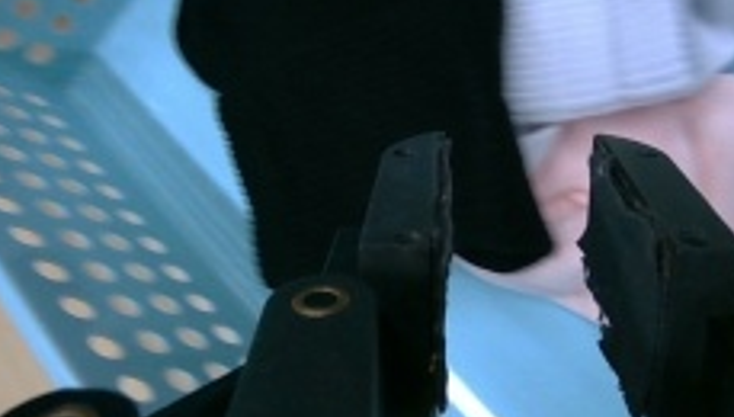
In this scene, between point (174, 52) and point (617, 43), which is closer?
point (617, 43)

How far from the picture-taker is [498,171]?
186mm

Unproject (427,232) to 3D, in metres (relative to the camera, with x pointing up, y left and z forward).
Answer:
(-0.003, -0.007, 0.078)

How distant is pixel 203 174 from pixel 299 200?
2.69 inches

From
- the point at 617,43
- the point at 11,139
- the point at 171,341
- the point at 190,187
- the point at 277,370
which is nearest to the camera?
the point at 277,370

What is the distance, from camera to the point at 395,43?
0.670ft

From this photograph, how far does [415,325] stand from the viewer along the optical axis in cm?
7.8

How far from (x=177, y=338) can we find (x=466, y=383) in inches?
3.45

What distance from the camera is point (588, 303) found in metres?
0.198

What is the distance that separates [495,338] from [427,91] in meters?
0.078

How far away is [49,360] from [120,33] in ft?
0.554

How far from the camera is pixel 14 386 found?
1.001ft

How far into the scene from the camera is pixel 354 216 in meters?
0.213

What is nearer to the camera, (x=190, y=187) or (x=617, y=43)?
(x=617, y=43)

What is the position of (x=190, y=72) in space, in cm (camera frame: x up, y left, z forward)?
(5.5, 7.0, 28.6)

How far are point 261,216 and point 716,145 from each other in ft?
0.466

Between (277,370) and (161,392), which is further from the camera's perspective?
(161,392)

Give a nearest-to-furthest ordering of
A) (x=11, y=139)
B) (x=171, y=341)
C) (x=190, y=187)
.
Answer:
(x=171, y=341) → (x=11, y=139) → (x=190, y=187)

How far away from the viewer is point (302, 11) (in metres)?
0.226

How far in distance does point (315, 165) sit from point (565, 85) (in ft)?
0.264

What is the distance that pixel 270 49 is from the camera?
0.232 meters

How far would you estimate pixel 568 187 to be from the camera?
0.202 meters

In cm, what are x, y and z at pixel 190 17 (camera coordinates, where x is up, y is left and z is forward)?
(7.3, 6.6, 27.0)
